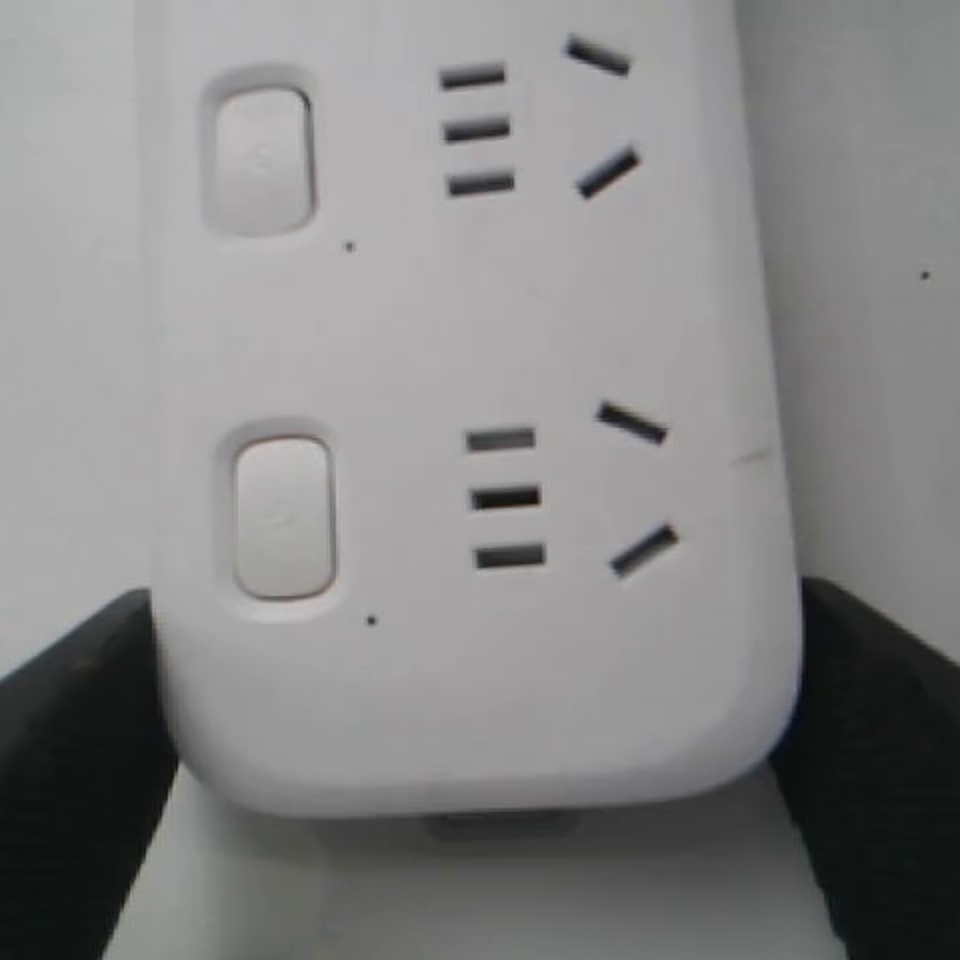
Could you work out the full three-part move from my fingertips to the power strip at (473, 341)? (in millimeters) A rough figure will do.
Left by 1 millimeter, up by 45 millimeters, forward by 0 millimeters.
